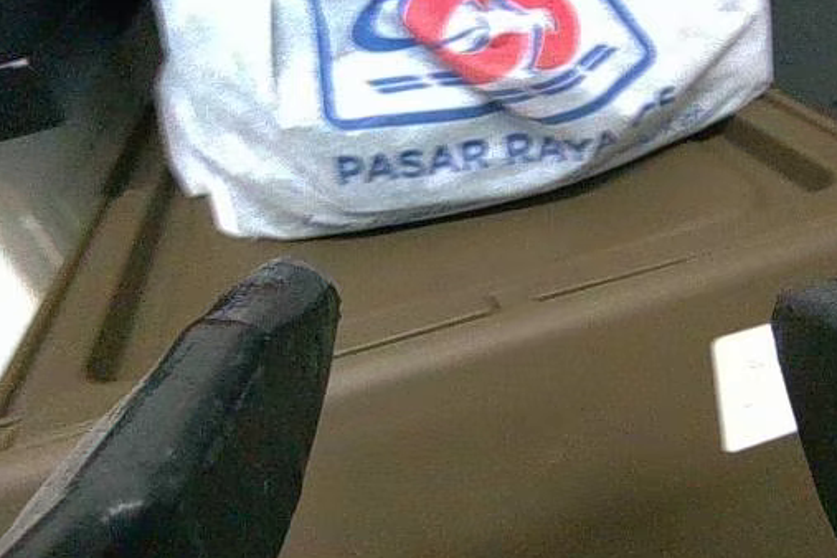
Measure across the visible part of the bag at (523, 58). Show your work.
Physical size ≈ 31.0 cm
Edges: (167, 58), (770, 58)
Size in pixels = 770 - 167 = 603 px
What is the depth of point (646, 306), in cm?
26.1
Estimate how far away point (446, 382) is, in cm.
25.0
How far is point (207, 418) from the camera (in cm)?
6.1
